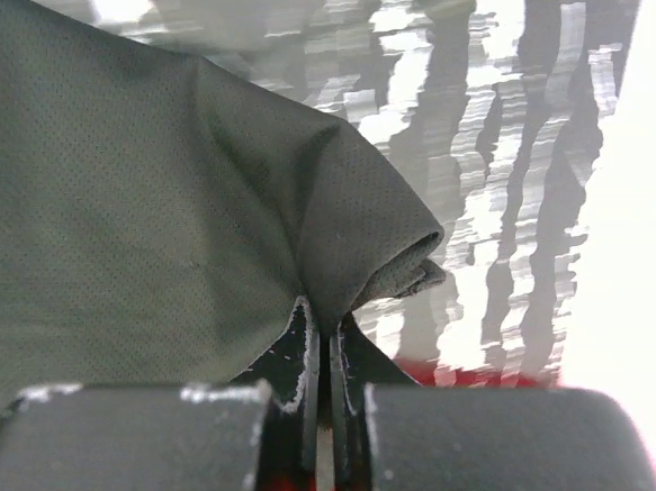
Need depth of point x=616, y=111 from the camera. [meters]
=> 0.252 m.
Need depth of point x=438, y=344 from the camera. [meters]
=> 0.234 m.
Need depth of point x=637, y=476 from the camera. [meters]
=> 0.030 m.
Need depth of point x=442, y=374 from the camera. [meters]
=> 0.243 m.
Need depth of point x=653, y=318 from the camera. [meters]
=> 0.333 m.
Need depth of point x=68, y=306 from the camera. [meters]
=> 0.146 m.
